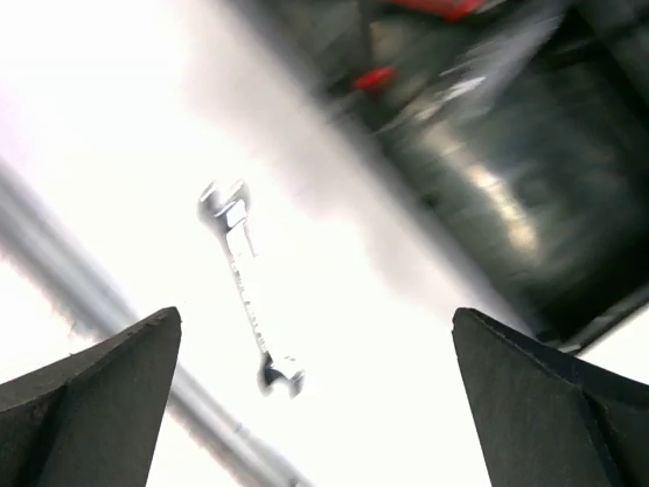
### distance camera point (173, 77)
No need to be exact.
approximately 28 centimetres

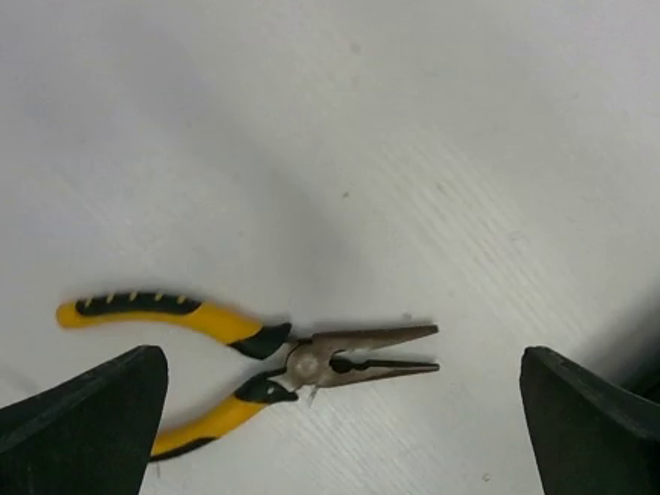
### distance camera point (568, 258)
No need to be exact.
approximately 27 centimetres

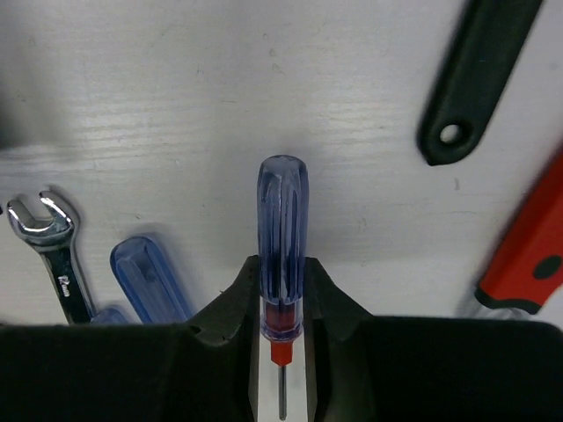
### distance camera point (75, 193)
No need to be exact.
approximately 14 centimetres

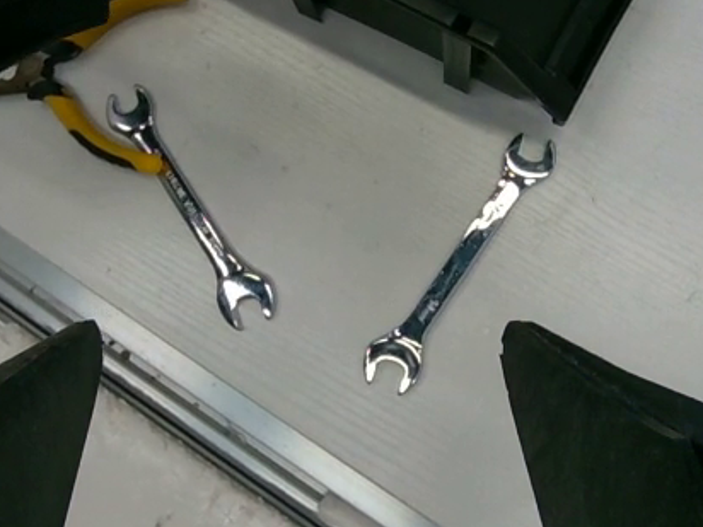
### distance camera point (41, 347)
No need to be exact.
approximately 12 centimetres

